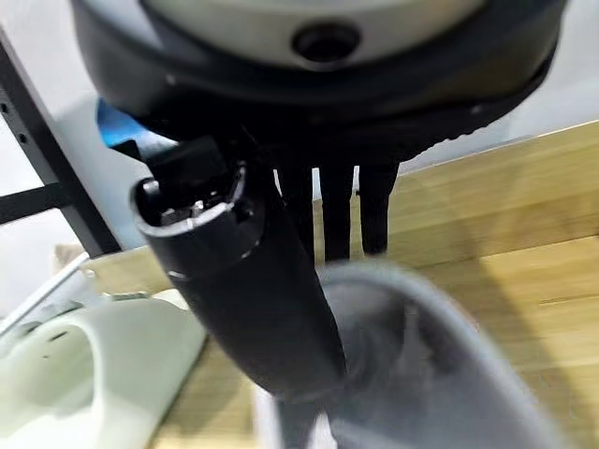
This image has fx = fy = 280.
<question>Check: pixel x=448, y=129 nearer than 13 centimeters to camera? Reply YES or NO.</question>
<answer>YES</answer>
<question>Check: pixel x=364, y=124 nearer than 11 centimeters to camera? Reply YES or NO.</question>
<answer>YES</answer>
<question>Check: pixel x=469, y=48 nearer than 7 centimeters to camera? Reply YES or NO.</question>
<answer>YES</answer>
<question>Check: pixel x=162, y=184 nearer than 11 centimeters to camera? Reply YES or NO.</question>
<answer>YES</answer>
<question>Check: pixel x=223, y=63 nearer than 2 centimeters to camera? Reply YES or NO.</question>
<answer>NO</answer>
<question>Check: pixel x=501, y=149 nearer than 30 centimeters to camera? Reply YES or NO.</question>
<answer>YES</answer>
